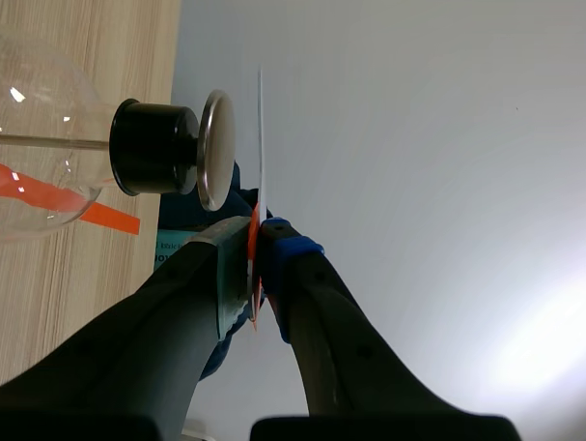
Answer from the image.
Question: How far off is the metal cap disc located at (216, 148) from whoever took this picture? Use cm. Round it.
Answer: Looks like 15 centimetres.

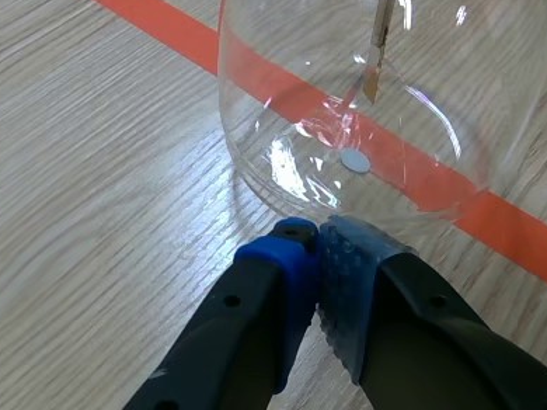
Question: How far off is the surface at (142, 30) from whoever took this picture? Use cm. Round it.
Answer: Looks like 24 centimetres.

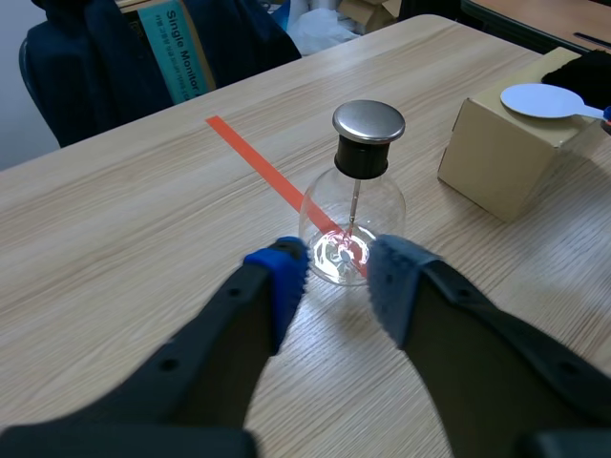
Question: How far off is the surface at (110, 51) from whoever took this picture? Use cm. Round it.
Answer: Looks like 51 centimetres.

